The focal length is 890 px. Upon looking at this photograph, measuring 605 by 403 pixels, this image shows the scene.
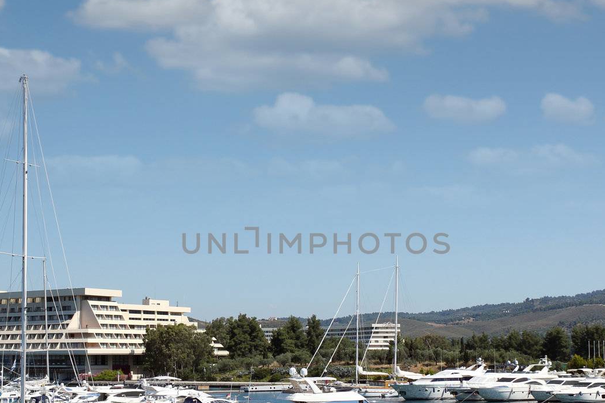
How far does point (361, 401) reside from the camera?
2512 inches

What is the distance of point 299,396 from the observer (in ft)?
201

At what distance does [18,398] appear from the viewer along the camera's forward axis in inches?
3044

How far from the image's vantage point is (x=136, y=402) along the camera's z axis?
250 feet

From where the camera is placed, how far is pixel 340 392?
211 ft
